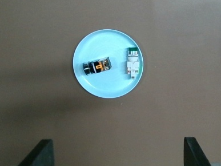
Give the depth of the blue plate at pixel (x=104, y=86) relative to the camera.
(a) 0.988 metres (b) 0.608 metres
(b)
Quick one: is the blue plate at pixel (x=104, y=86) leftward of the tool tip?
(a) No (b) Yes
(b)
